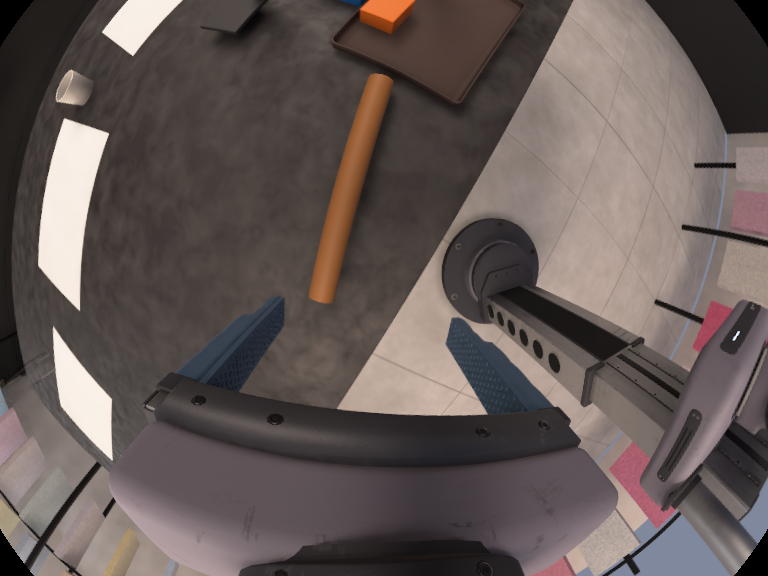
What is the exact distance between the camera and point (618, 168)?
107.6 centimetres

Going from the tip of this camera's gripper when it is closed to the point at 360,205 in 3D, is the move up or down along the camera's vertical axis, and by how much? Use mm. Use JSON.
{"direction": "up", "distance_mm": 125}

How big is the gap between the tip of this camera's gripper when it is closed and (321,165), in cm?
20.8

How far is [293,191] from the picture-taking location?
0.31 meters

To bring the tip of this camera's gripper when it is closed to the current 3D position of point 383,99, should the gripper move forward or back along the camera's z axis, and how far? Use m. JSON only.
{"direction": "forward", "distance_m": 0.055}

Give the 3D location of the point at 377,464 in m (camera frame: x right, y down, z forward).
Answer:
(-0.002, 0.042, 0.056)

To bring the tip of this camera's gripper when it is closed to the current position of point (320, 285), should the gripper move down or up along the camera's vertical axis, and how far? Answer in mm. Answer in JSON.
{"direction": "up", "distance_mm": 29}

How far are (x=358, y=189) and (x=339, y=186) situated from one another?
0.02m

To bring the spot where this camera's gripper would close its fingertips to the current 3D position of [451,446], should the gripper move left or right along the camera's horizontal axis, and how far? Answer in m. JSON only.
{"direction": "right", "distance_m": 0.030}

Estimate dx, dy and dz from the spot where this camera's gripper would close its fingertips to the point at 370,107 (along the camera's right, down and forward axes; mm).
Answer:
(-3, -228, 53)

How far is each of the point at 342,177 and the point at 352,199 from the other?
27 millimetres

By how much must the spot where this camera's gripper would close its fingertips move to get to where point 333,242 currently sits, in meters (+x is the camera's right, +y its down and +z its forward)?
(-0.043, -0.077, 0.089)

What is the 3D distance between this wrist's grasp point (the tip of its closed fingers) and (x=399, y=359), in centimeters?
109.5

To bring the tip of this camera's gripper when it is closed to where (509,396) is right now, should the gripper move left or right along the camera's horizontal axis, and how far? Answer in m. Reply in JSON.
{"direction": "right", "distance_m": 0.072}

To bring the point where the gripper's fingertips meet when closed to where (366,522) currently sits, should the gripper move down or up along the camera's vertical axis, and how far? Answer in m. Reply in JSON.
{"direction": "down", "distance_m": 0.018}

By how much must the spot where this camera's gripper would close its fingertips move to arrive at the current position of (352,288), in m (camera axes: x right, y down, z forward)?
(-0.027, -0.026, 0.136)

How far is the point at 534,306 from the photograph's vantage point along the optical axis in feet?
2.72

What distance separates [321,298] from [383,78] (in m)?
0.27

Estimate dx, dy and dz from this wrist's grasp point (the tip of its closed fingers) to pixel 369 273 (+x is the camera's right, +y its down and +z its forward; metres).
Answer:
(-0.006, -0.044, 0.133)

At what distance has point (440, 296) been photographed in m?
1.19
